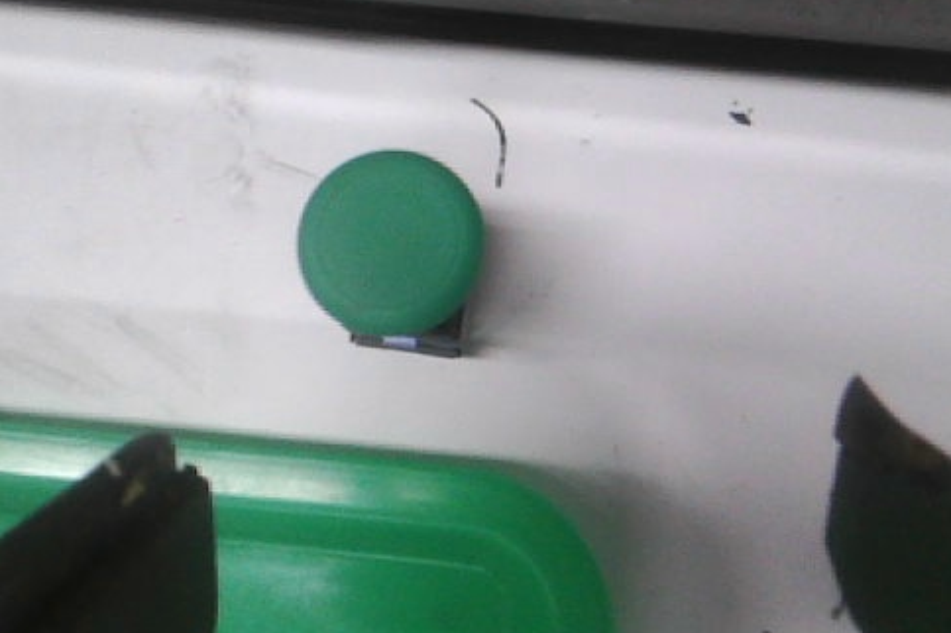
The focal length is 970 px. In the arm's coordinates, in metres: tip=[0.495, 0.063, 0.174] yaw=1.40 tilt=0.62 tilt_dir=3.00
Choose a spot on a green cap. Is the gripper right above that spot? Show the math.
Green cap: at (390, 225)
Where the gripper would land: (529, 494)
Gap right in the image ≈ -0.026 m
Gap up in the image ≈ 0.053 m
Image right, in the arm's axes = (cos(yaw), sin(yaw)) = (cos(1.40), sin(1.40)) = (0.170, 0.985)
Image up, in the arm's axes = (-sin(yaw), cos(yaw)) = (-0.985, 0.170)
Move = gap right × image right + gap up × image up = -0.026 × (0.170, 0.985) + 0.053 × (-0.985, 0.170) = (-0.057, -0.017) m
New position = tip + move = (0.495, 0.063) + (-0.057, -0.017) = (0.438, 0.046) m
Distance to move = √((-0.057)² + (-0.017)²) = 0.059 m
Lined up (within 0.02 m)? 0.059 ≥ 0.02, so no
